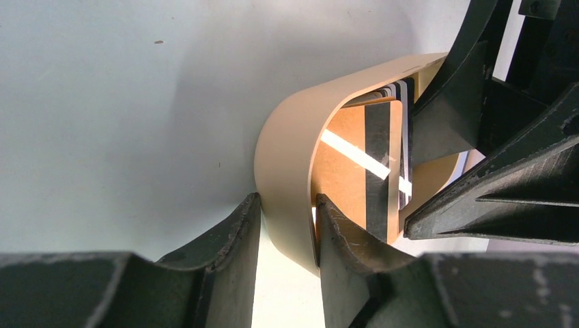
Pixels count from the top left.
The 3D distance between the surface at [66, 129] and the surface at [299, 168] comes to eight centimetres.
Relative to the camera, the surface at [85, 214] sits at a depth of ten centimetres.
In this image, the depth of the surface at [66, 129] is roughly nine centimetres.
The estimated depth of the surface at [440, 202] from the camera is fourteen centimetres.
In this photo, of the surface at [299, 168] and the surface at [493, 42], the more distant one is the surface at [493, 42].
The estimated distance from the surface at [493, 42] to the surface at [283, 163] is fourteen centimetres.
